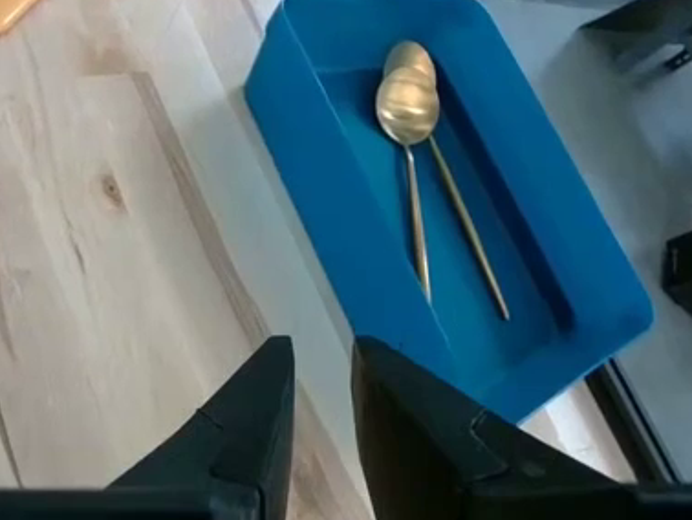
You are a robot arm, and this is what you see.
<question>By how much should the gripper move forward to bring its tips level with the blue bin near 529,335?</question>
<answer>around 10.6 in</answer>
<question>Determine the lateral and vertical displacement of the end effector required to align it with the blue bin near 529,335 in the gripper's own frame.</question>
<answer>6.3 in right / 5.3 in down</answer>
